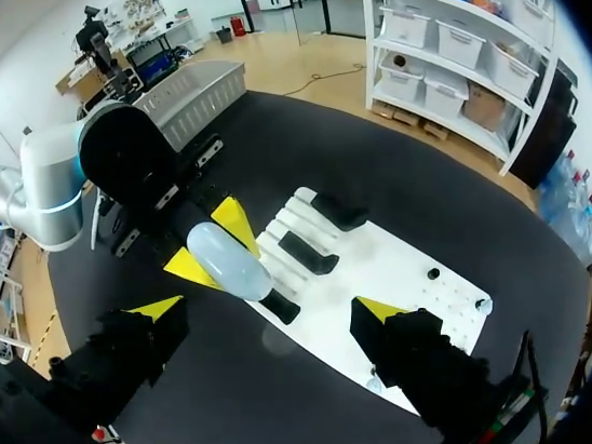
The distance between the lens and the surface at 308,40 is 244 cm.
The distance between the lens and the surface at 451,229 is 25 cm.
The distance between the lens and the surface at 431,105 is 116 cm.
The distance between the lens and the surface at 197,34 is 301 cm.
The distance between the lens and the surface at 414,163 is 30 cm.
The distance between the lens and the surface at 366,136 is 34 cm.
